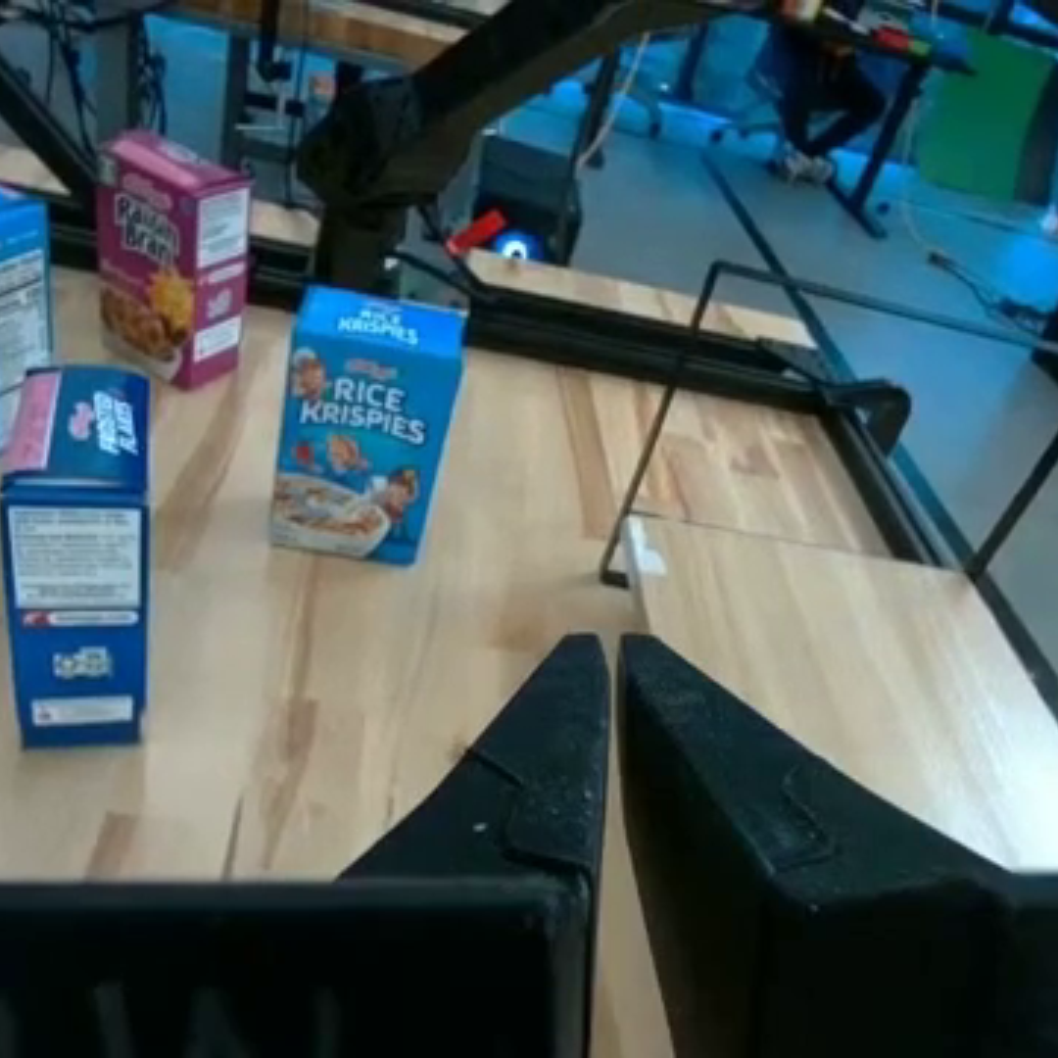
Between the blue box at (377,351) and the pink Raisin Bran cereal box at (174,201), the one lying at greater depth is the pink Raisin Bran cereal box.
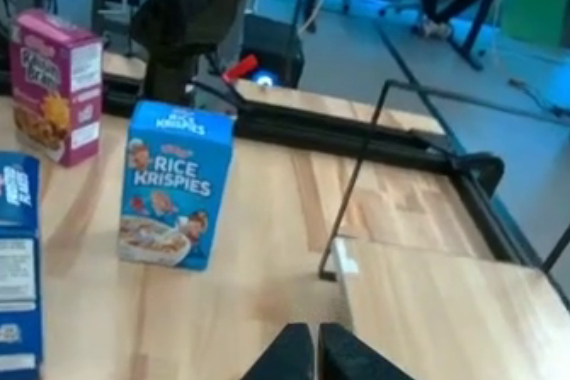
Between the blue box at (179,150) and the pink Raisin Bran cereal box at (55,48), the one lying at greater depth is the pink Raisin Bran cereal box.
